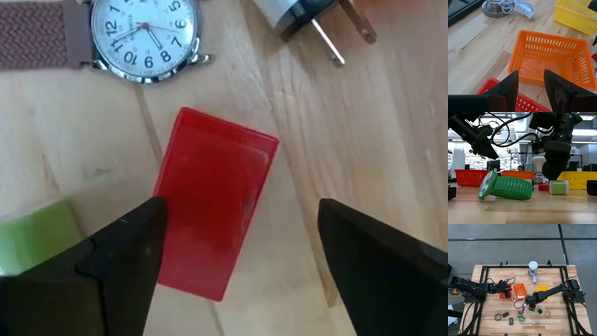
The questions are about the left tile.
### How long is it, the red block at pixel x=215, y=215? (in meters) Digits only.
0.060

### What's the range from the camera to the red block at pixel x=215, y=215? (in meters) Digits only.
0.110

### the white plug at pixel x=292, y=1 or the watch at pixel x=141, y=33 nearer to camera
white plug

### open gripper how much for the red block at pixel x=215, y=215? (in meters) Digits only.
0.033

### I'd like to know the distance between the white plug at pixel x=292, y=1 and the green block at pixel x=19, y=240. (in meters) Digits only.
0.108

